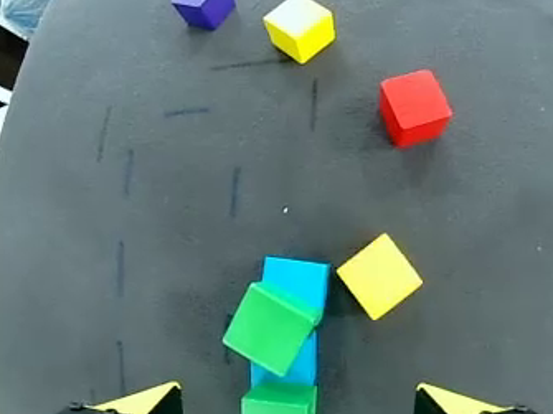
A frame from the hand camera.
Prompt: Suppose a robot labels objects in order along a horizontal pass, and the red cube at (415, 106) gets an earlier label than the purple cube at (205, 2). Did it start at the right or left?
Response: right

Prompt: Looking from the bottom of the picture upward, is the yellow cube at (377, 274) seen later than the purple cube at (205, 2)?
Response: no

Prompt: If a laser pointer's dot moved from the purple cube at (205, 2) to the red cube at (415, 106) on a screen displaying this picture, would it travel right or left?
Response: right

Prompt: To push the green cube at (271, 327) toward the yellow cube at (377, 274), which side of the green cube at (271, 327) does my hand go on, right or left, from the camera's view?
Response: left

